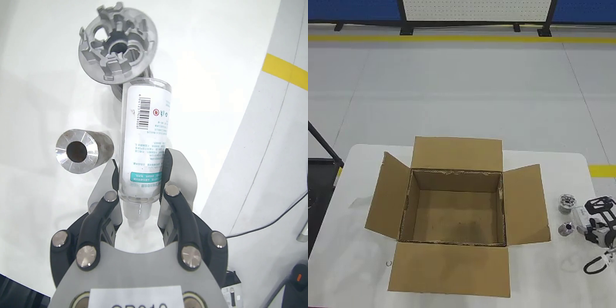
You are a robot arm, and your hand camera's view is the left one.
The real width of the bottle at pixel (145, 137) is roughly 1.2 inches.
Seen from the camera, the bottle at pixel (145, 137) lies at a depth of 3.8 inches.
